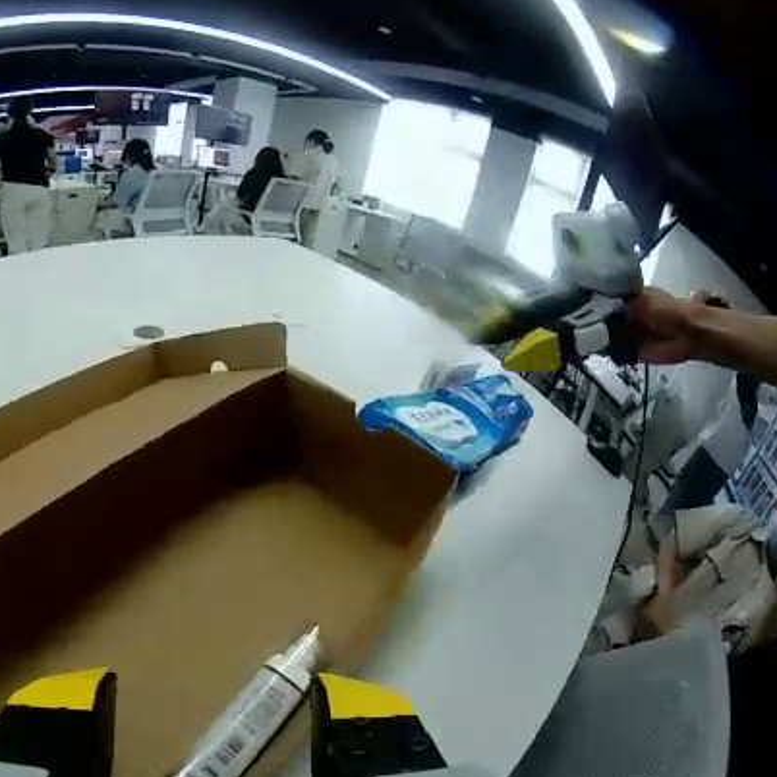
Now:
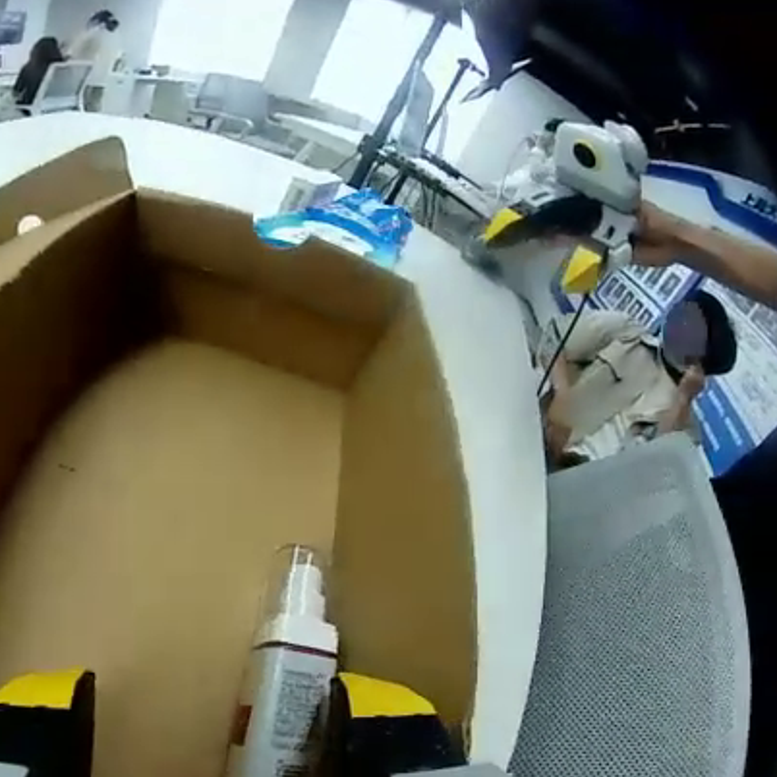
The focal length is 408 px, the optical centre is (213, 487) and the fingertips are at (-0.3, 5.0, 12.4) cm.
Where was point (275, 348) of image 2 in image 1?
[359, 502]
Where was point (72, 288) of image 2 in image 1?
[233, 428]
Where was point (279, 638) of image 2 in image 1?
[275, 667]
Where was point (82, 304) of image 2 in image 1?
[236, 439]
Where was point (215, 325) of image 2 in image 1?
[325, 475]
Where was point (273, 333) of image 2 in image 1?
[361, 490]
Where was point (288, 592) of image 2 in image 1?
[293, 647]
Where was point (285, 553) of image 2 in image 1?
[305, 631]
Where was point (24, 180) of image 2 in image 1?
[218, 335]
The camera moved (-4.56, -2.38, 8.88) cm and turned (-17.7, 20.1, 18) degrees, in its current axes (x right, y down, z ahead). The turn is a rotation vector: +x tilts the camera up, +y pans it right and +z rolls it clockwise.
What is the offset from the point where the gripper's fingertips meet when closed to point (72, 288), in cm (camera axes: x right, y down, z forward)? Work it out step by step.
Same point in image 1: (233, 428)
Lens distortion: too large to triangulate
Estimated depth ≈ 15.0 cm
Right of the camera ≈ -6.0 cm
Down from the camera ≈ -8.4 cm
From the fingertips = (right, down, depth) - fingertips = (-6.0, -8.4, 15.0) - (-0.3, 5.0, 12.4) = (-5.7, -13.4, 2.6) cm
Would closing now pinch that exact spot? no
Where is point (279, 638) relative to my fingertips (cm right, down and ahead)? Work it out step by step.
Same point in image 1: (275, 667)
Lens distortion: too large to triangulate
Estimated depth ≈ 13.0 cm
Right of the camera ≈ 2.2 cm
Down from the camera ≈ 5.1 cm
From the fingertips = (right, down, depth) - fingertips = (2.2, 5.1, 13.0) - (-0.3, 5.0, 12.4) = (2.5, 0.1, 0.6) cm
Would closing now pinch that exact spot? maybe
